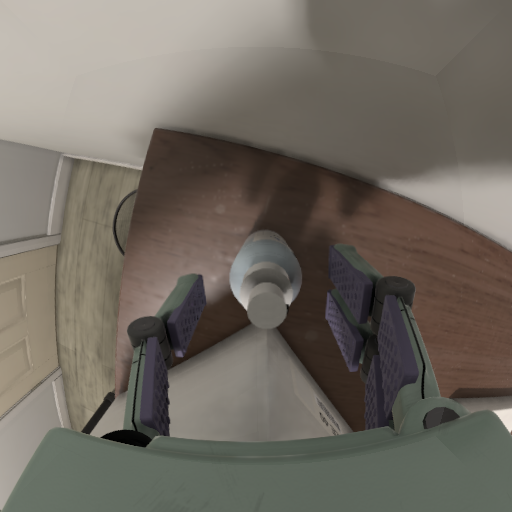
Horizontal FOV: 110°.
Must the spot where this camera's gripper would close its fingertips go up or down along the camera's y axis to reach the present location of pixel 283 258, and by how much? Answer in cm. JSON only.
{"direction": "up", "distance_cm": 2.0}

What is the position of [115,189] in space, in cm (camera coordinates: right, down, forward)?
(-62.9, -29.8, 105.4)

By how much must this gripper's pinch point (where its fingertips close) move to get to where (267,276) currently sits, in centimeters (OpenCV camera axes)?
(0.0, -1.3, -1.1)

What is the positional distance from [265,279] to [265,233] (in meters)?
0.079

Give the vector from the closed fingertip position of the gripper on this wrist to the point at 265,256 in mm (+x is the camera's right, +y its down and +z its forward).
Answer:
(0, -21, 6)

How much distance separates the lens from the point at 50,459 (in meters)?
0.024

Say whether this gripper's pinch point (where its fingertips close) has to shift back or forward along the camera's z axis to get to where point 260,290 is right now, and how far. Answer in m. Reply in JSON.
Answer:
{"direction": "back", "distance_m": 0.027}

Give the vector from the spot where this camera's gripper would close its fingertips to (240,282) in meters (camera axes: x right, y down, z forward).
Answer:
(-0.013, -0.008, 0.008)

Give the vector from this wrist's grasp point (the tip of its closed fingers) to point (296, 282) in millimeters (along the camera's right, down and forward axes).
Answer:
(16, -8, 12)

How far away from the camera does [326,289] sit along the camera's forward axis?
240mm

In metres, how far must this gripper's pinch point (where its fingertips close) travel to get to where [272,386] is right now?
0.057

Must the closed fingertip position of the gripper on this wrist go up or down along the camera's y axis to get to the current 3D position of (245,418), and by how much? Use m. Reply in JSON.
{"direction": "down", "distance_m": 0.063}

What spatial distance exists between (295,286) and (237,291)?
0.031 meters

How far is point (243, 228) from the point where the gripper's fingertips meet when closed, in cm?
11.5

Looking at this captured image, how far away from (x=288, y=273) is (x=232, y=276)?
0.100 ft

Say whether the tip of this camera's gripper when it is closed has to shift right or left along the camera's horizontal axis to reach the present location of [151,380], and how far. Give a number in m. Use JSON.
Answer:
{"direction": "left", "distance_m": 0.035}

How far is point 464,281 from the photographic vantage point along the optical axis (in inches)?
9.27

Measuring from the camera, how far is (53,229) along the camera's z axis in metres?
1.025

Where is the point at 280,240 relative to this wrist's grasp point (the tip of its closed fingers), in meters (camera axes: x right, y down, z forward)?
(0.010, -0.032, 0.041)

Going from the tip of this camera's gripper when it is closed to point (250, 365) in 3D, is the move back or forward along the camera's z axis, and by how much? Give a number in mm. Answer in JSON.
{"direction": "forward", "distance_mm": 45}
